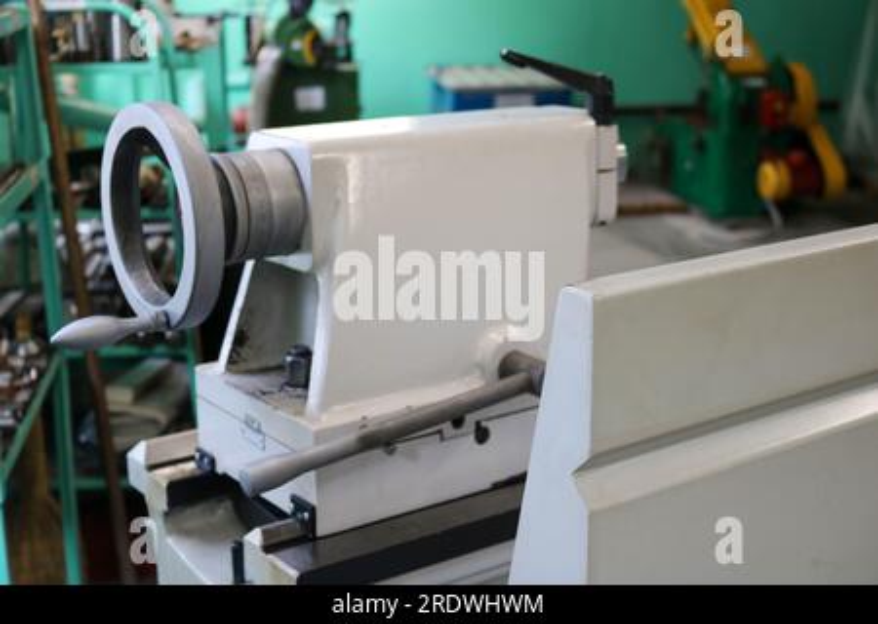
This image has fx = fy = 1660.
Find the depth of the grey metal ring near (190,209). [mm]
1310 mm.

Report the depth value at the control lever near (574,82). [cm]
153.6 cm.

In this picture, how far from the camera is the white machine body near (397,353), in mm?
1444 mm.

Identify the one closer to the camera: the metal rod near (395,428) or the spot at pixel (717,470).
The spot at pixel (717,470).

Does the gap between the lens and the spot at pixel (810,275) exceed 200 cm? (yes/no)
No.

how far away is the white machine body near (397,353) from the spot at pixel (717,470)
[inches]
16.9 in.

